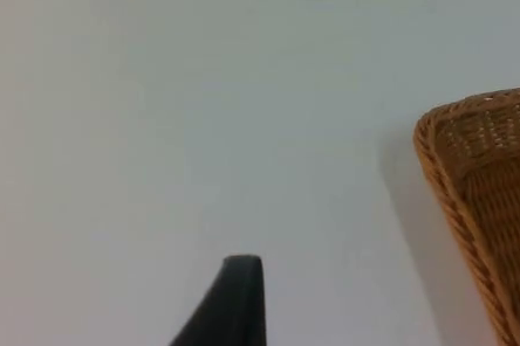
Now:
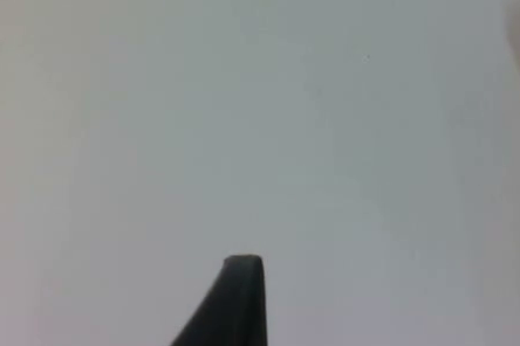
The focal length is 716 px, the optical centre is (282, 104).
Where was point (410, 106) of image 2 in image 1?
[296, 256]
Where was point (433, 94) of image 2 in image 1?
[317, 240]
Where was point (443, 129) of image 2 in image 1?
[327, 277]
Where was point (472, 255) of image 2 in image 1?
out of view
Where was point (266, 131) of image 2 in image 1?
[160, 292]
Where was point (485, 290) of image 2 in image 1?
out of view
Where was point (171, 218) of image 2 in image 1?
out of view
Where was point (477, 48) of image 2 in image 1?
[355, 189]
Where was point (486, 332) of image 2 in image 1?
out of view
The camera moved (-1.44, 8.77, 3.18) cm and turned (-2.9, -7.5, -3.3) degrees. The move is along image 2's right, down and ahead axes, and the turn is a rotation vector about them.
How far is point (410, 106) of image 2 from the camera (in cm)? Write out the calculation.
Match in image 1: (296, 256)
Lens distortion: small
With the camera's turn undone = (296, 256) rotated by (2.9, 7.5, 3.3) degrees = (382, 223)
Shift in y = 223 - 106 = 117 px
Pixels from centre = 223 - 104 = 119 px
Depth = (focal length * move down - pixels from centre * move ahead) / shift = (716 * 8.77 - 119 * 3.18) / 117 = (6279.32 - 378.42) / 117 = 5900.9 / 117 = 50.4 cm
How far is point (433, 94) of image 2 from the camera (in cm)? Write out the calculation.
Match in image 1: (317, 240)
Lens distortion: small
With the camera's turn undone = (317, 240) rotated by (2.9, 7.5, 3.3) degrees = (404, 209)
Shift in y = 209 - 94 = 115 px
Pixels from centre = 209 - 104 = 105 px
Depth = (focal length * move down - pixels from centre * move ahead) / shift = (716 * 8.77 - 105 * 3.18) / 115 = (6279.32 - 333.9) / 115 = 5945.42 / 115 = 51.7 cm
